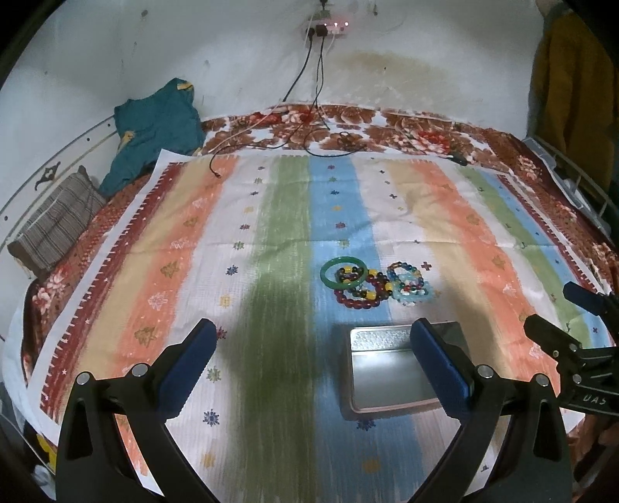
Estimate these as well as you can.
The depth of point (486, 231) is 18.0 inches.
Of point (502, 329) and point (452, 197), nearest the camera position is point (502, 329).
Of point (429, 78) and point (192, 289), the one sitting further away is point (429, 78).
